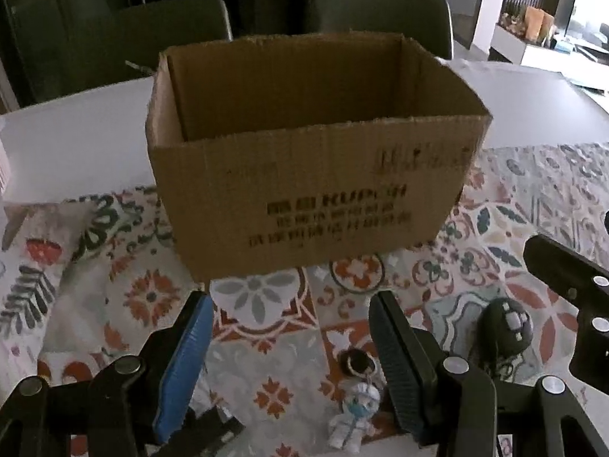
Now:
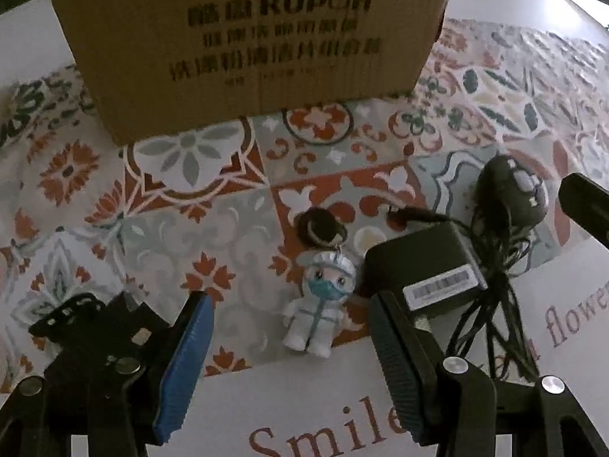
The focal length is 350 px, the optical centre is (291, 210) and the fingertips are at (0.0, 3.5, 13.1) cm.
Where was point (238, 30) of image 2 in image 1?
[304, 216]
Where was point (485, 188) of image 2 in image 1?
[482, 327]
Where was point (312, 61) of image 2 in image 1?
[356, 231]
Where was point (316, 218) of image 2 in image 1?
[353, 356]
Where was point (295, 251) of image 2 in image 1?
[337, 378]
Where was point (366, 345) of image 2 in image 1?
[384, 444]
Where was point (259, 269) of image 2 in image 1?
[311, 390]
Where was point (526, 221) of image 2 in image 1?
[511, 352]
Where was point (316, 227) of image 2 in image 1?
[353, 363]
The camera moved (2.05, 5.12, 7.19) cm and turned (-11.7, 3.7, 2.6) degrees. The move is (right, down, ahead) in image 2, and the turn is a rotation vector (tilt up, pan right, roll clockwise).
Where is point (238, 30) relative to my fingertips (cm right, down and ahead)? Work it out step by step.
In image 1: (304, 216)
Lens distortion: too large to triangulate
Estimated depth: about 17.0 cm
Right of the camera: about -2.8 cm
Down from the camera: about -9.7 cm
Offset = (right, down, depth) - fingertips = (-2.8, -9.7, 17.0) - (0.0, 3.5, 13.1) = (-2.8, -13.2, 3.9) cm
Between the fingers? no
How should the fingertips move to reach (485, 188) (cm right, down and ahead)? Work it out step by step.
In image 1: (482, 327)
Lens distortion: too large to triangulate
Estimated depth: about 19.7 cm
Right of the camera: about 12.3 cm
Down from the camera: about -1.4 cm
Offset = (right, down, depth) - fingertips = (12.3, -1.4, 19.7) - (0.0, 3.5, 13.1) = (12.3, -4.9, 6.6) cm
Between the fingers? no
